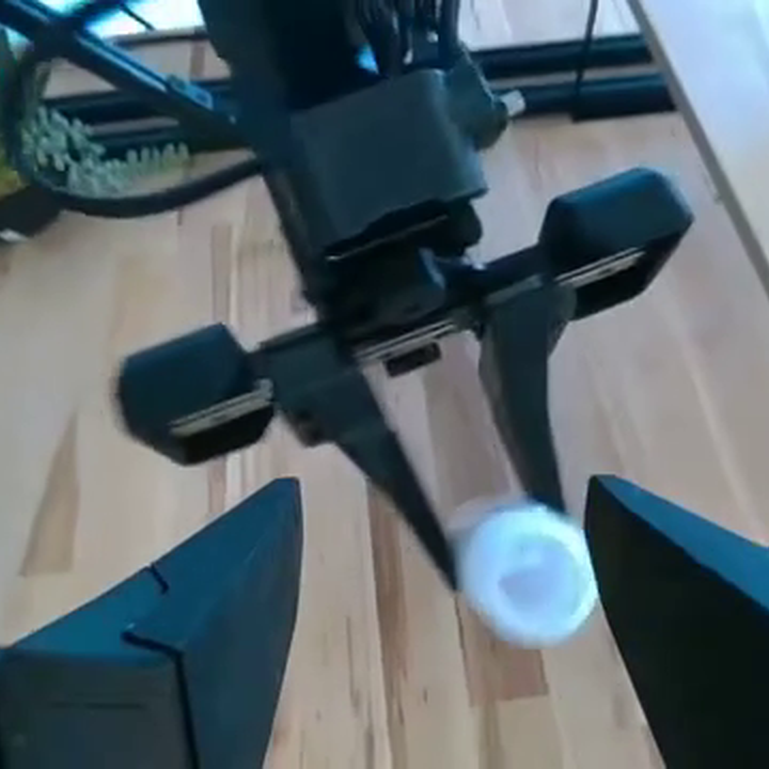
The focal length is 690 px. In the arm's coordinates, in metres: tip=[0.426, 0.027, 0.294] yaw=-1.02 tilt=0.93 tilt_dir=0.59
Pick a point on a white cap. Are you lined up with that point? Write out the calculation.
White cap: at (526, 573)
Going straight down, the gripper lands at: (446, 730)
Offset right in the picture ≈ 0.022 m
Offset up in the picture ≈ 0.016 m
Picture right, in the arm's axes = (cos(yaw), sin(yaw)) = (cos(-1.02), sin(-1.02)) = (0.523, -0.852)
Picture up, in the arm's axes = (-sin(yaw), cos(yaw)) = (0.852, 0.523)
Move = offset right × picture right + offset up × picture up = 0.022 × (0.523, -0.852) + 0.016 × (0.852, 0.523) = (0.025, -0.010) m
New position = tip + move = (0.426, 0.027) + (0.025, -0.010) = (0.451, 0.017) m
Distance to move = √(0.025² + (-0.010)²) = 0.027 m
Lined up (within 0.02 m)? 0.027 ≥ 0.02, so no
